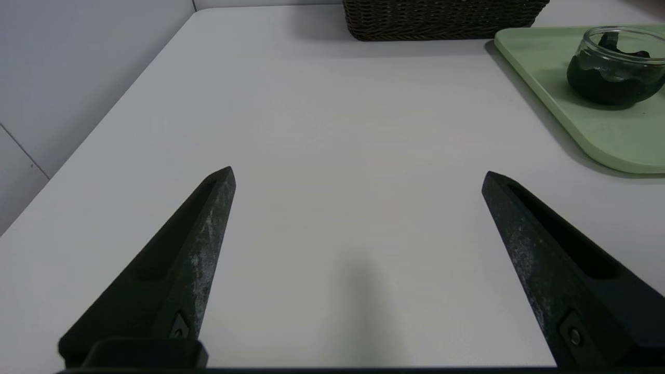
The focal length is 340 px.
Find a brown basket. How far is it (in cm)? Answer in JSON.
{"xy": [382, 19], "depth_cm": 41.1}
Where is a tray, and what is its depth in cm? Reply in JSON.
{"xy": [617, 134], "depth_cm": 27.8}
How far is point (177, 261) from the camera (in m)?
0.078
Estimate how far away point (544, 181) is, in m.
0.245
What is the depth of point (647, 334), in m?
0.063
